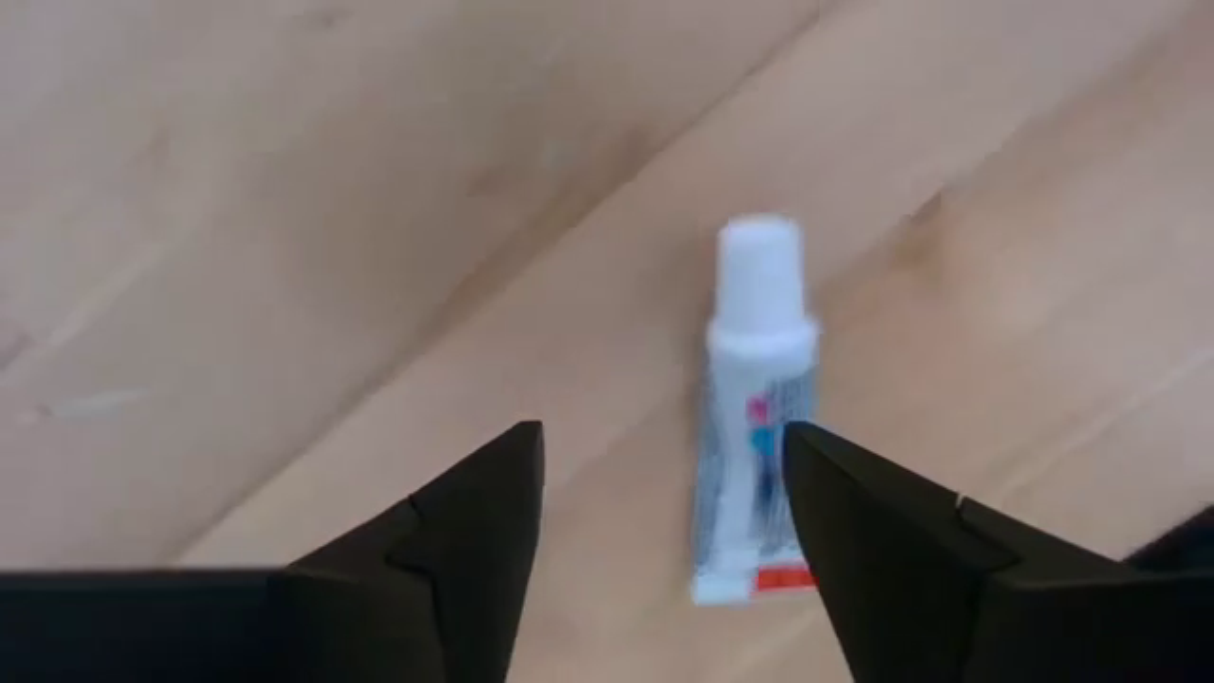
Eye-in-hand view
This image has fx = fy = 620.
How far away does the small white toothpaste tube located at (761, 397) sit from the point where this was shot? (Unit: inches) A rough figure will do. 5 in
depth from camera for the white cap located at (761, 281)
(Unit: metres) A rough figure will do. 0.12 m
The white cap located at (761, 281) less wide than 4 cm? yep
